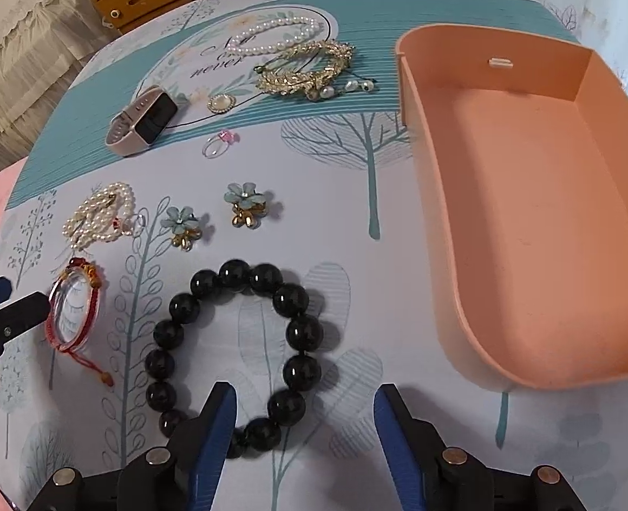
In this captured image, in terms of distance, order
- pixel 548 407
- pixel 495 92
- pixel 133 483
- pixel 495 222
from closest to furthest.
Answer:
pixel 133 483 < pixel 548 407 < pixel 495 222 < pixel 495 92

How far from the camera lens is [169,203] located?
0.193 metres

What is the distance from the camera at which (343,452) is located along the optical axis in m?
0.116

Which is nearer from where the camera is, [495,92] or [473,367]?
[473,367]

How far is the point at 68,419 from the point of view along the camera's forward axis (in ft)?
0.500

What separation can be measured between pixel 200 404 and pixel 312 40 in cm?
27.4

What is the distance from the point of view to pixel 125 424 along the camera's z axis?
142mm

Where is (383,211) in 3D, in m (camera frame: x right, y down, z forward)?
(0.033, -0.021, 0.155)

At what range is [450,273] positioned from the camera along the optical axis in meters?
0.090

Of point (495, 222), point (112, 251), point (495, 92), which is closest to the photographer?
point (495, 222)

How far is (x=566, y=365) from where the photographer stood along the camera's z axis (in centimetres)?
10.6

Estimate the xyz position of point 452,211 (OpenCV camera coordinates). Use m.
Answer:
(0.063, -0.022, 0.142)

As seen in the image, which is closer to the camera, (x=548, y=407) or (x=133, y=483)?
(x=133, y=483)

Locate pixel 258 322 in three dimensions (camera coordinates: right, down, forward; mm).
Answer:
(-25, 30, 147)

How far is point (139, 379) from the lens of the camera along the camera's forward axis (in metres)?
0.150

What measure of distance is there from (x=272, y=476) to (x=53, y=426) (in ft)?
0.555

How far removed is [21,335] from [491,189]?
0.352 meters

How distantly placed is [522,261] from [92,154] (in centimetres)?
34.3

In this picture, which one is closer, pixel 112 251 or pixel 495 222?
pixel 495 222

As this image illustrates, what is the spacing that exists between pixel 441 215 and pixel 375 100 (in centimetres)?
12.3

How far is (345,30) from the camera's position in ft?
0.768

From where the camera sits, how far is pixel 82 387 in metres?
0.158

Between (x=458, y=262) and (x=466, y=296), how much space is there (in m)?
0.015
